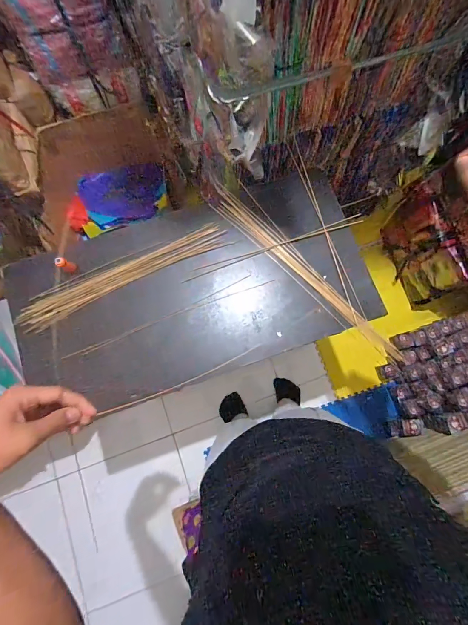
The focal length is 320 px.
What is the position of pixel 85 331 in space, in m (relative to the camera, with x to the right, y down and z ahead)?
(-0.342, 0.041, 0.758)

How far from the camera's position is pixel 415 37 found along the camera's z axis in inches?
25.96

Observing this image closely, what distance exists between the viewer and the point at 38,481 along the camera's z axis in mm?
1309

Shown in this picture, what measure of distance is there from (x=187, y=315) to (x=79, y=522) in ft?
3.531

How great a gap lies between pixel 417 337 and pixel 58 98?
1793 mm

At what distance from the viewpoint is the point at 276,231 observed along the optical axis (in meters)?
0.750

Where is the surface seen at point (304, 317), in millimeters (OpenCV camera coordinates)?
(162, 9, 718)

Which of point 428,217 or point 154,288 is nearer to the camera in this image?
point 154,288

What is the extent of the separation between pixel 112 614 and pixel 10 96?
6.643 feet

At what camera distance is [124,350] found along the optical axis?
0.773 metres

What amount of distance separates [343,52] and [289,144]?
0.234 m

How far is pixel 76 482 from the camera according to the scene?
1315mm

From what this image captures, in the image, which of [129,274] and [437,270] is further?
[437,270]

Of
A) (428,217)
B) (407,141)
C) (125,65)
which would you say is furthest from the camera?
(125,65)

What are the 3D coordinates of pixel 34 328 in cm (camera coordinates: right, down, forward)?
(-43.5, 3.3, 71.9)

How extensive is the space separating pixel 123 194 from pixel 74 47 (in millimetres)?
530

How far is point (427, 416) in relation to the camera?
1213 mm

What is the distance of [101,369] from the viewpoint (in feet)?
2.530

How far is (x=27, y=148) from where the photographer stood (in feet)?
4.121

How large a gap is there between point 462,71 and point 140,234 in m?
1.203

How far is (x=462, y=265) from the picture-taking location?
1080 millimetres

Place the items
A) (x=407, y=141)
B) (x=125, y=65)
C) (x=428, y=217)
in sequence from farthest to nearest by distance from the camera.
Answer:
(x=125, y=65) > (x=428, y=217) > (x=407, y=141)

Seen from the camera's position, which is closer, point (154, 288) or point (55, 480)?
point (154, 288)
